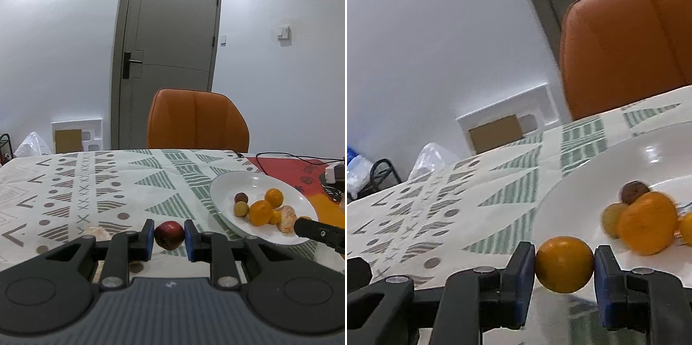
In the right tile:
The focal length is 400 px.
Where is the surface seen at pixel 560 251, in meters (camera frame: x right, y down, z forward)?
(0.013, 0.026, 0.128)

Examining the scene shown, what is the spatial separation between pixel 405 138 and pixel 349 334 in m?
1.998

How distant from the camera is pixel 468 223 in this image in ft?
1.378

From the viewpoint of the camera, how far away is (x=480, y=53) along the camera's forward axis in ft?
5.678

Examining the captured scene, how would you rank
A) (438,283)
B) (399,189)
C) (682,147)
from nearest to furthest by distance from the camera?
(682,147), (438,283), (399,189)

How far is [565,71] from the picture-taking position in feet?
2.349

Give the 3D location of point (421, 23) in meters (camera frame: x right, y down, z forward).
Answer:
(-0.460, -0.671, 1.712)

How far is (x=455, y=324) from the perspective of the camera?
2.86 inches

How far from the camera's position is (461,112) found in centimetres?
186.6

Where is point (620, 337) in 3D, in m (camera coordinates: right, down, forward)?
(0.056, 0.096, 0.215)

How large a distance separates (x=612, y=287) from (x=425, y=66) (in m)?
1.840

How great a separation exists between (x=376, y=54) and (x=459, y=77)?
0.448 meters

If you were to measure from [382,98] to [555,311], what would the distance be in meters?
1.855

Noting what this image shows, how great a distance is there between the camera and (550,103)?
1750 millimetres

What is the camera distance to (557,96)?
174.8cm

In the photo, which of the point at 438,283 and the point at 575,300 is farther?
the point at 438,283

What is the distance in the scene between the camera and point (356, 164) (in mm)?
1976

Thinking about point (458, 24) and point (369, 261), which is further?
point (458, 24)

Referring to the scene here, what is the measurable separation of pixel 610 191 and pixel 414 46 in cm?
165.6

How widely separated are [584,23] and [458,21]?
109.7 centimetres

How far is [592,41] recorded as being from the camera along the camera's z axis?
2.373ft

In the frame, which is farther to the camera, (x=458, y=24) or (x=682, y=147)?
(x=458, y=24)

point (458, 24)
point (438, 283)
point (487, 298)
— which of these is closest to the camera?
point (487, 298)
